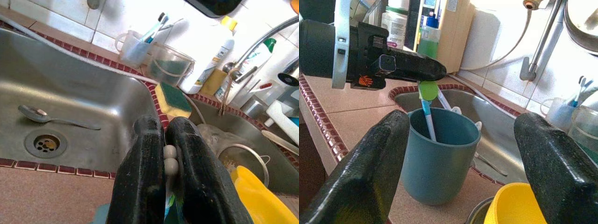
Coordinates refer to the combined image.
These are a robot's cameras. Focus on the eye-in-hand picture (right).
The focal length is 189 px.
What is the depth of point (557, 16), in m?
0.533
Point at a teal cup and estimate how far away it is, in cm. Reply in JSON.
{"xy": [438, 160], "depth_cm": 18.5}
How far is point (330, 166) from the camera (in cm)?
28.0
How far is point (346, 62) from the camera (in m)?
0.151
